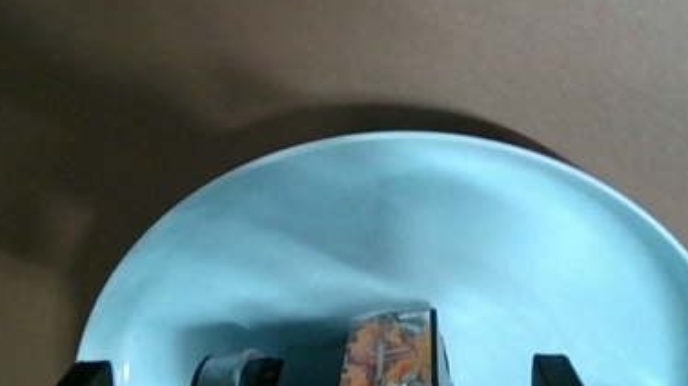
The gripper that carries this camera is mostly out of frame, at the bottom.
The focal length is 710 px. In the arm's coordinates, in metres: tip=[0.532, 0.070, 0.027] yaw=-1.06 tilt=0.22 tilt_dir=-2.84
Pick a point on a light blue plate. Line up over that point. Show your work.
Light blue plate: pixel (537, 261)
Going straight down, the gripper lands at: (340, 290)
Gap right in the image ≈ 0.055 m
Gap up in the image ≈ 0.010 m
Image right, in the arm's axes = (cos(yaw), sin(yaw)) = (cos(-1.06), sin(-1.06)) = (0.489, -0.872)
Image up, in the arm's axes = (-sin(yaw), cos(yaw)) = (0.872, 0.489)
Move = gap right × image right + gap up × image up = 0.055 × (0.489, -0.872) + 0.010 × (0.872, 0.489) = (0.036, -0.043) m
Goal = tip + move = (0.532, 0.070) + (0.036, -0.043) = (0.568, 0.027) m
Length of the move = √(0.036² + (-0.043)²) = 0.056 m
Lined up before moving (within 0.02 m)? 0.056 ≥ 0.02, so no
